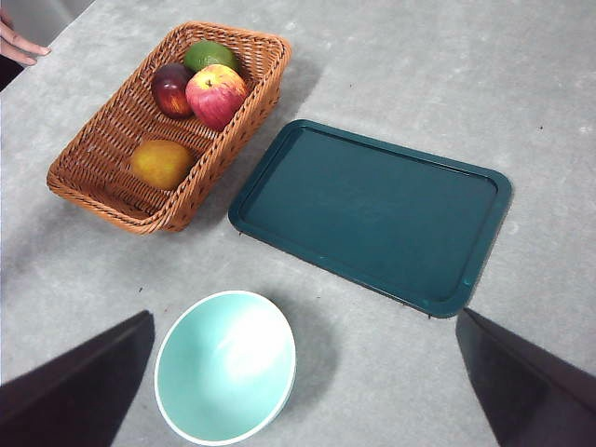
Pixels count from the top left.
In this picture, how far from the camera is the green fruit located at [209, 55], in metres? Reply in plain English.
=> Looking through the camera, the green fruit located at [209, 55] is about 0.531 m away.
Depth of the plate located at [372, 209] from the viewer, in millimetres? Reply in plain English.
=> The camera is separated from the plate located at [372, 209] by 438 mm.
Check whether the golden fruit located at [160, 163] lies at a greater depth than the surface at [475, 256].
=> Yes.
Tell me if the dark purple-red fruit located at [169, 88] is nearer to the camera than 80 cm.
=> Yes.
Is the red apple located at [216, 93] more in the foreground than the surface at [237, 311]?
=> No.
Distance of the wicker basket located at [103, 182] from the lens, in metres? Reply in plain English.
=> The estimated depth of the wicker basket located at [103, 182] from the camera is 0.541 m.
